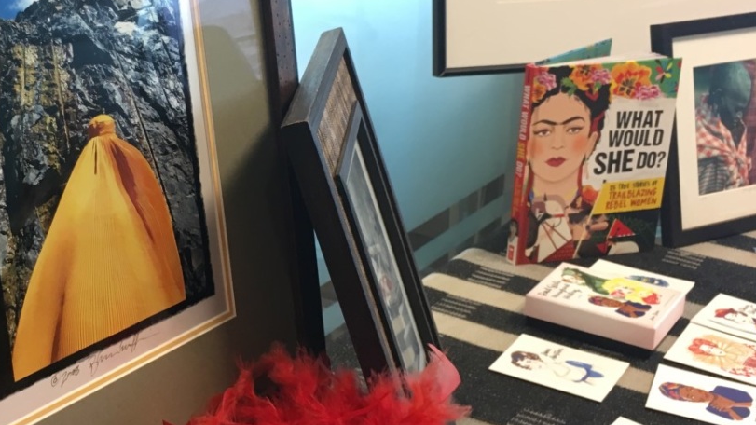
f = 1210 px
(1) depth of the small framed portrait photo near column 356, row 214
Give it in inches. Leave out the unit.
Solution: 32.4
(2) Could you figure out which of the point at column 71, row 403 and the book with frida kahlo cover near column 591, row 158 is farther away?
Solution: book with frida kahlo cover near column 591, row 158
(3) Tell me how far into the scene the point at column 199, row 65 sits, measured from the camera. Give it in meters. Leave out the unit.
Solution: 0.790
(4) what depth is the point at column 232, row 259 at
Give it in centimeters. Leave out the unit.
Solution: 84.1
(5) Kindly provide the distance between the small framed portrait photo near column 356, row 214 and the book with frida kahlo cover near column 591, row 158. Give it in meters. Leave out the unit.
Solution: 0.477
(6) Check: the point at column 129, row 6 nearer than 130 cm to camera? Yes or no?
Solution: Yes
